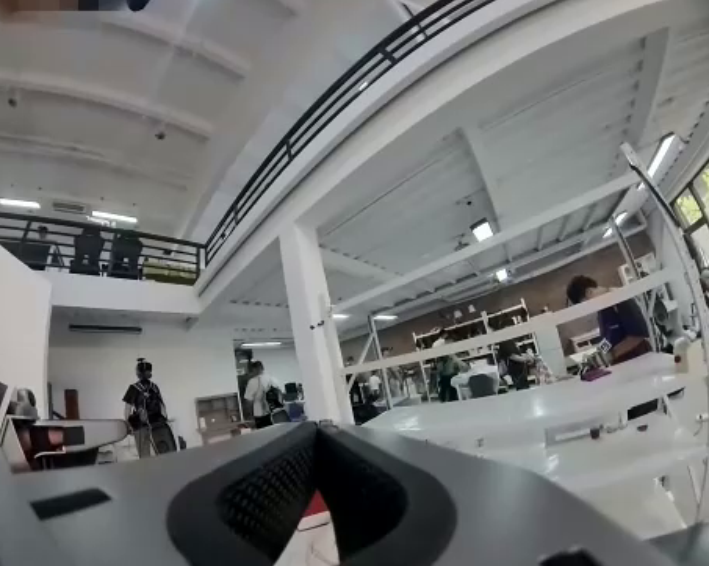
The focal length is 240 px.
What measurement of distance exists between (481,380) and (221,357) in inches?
200.34

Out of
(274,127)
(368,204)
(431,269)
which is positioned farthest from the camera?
(274,127)

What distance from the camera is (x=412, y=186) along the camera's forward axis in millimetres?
2232

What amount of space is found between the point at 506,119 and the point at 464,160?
51.2 cm

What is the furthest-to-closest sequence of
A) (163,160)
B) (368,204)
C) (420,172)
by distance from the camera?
(163,160), (368,204), (420,172)

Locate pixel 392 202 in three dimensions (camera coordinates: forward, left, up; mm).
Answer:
(2390, -389, 817)

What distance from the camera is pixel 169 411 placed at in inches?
123.57

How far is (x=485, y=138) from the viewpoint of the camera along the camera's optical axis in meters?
1.798

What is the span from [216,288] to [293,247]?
167.9 centimetres

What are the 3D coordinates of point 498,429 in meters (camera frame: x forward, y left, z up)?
(0.921, -0.694, -0.654)

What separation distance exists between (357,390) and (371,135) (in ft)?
20.343

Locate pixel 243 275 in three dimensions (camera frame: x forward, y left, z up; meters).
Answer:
(2.576, 1.291, 0.100)

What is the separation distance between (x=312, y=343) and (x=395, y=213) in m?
1.718

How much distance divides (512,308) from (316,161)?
17.048ft

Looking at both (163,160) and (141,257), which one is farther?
(163,160)

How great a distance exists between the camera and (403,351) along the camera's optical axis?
6.011 metres

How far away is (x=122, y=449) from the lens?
202.8 cm

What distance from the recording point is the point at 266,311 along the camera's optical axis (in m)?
4.287

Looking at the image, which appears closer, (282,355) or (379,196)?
(379,196)

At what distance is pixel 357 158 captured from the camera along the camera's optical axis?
5.005 feet

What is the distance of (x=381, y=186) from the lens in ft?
7.064

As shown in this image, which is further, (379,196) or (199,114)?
(199,114)

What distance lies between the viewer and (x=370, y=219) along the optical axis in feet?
8.481
